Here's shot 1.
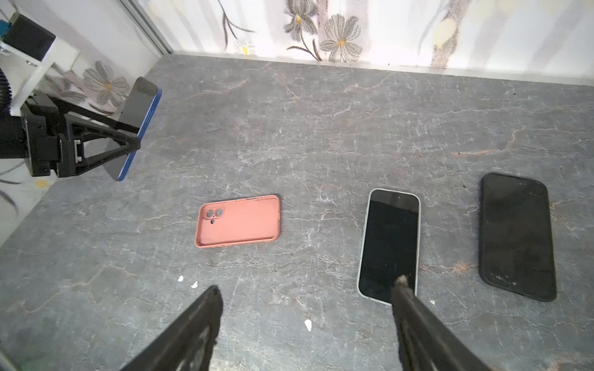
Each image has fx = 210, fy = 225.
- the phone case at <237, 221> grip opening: 77 mm
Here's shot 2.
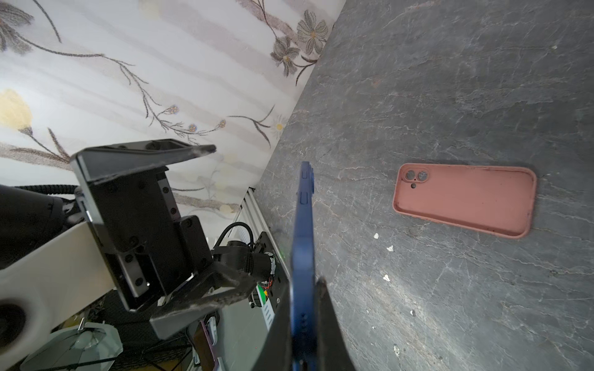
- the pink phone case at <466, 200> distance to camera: 268 mm
